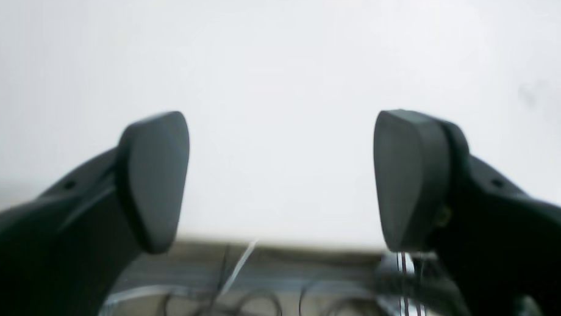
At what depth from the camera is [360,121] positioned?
219 millimetres

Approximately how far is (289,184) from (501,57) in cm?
17.0

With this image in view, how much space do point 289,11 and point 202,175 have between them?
0.138 metres

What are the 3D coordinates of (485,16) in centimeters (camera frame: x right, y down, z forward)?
(14.8, -10.2, 23.1)

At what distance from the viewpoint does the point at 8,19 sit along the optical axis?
262mm

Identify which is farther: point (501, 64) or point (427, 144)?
point (501, 64)

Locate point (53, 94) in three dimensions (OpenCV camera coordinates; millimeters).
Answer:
(-166, -47, 246)

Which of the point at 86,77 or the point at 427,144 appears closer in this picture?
the point at 427,144

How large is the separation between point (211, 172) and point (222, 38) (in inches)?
4.06

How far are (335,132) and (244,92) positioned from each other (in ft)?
0.230

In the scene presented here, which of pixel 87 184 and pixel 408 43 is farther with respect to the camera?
pixel 408 43

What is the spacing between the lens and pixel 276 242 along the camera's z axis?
0.670 feet

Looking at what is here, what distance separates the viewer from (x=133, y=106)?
0.240 meters

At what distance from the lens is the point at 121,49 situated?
9.93 inches

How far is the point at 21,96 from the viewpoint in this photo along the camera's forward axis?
24.6 cm

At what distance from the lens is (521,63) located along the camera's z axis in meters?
0.220

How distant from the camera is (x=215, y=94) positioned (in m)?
0.237

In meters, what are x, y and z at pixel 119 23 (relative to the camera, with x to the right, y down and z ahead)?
(-0.125, -0.105, 0.259)

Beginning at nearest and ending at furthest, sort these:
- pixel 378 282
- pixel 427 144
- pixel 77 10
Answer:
pixel 427 144
pixel 378 282
pixel 77 10

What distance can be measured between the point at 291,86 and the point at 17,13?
0.745ft

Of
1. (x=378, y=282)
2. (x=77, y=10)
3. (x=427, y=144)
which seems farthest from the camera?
(x=77, y=10)

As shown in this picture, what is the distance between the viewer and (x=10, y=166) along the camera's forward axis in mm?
234
